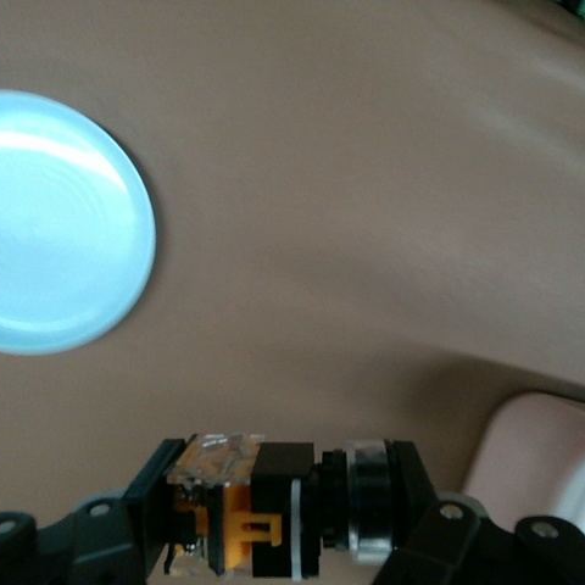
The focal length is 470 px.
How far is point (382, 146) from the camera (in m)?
0.392
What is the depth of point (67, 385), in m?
0.381
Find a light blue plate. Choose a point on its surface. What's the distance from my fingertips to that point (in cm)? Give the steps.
Where the fingertips would meet: pixel (287, 476), depth ≈ 16.4 cm
Light blue plate: pixel (40, 234), depth ≈ 34.9 cm
Ahead = object depth - fingertip depth = 34.9 - 16.4 = 18.5 cm
Right of the fingertips ≈ -19.5 cm
Down from the fingertips ≈ -10.9 cm
Straight-line distance = √(ahead² + right² + down²) = √(18.5² + (-19.5)² + (-10.9)²) = 29.0 cm
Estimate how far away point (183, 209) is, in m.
0.372
